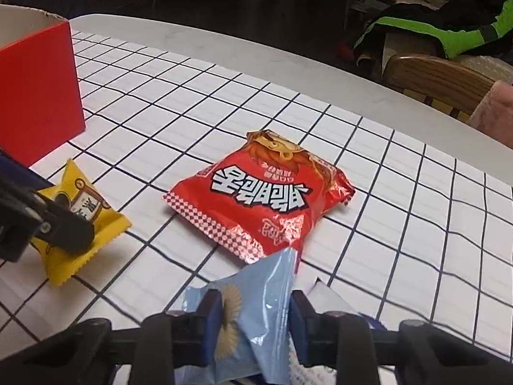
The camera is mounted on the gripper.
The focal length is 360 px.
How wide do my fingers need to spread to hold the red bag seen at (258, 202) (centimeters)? 7.7
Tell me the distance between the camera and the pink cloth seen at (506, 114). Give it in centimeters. 49.3
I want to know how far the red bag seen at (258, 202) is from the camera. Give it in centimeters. 23.1
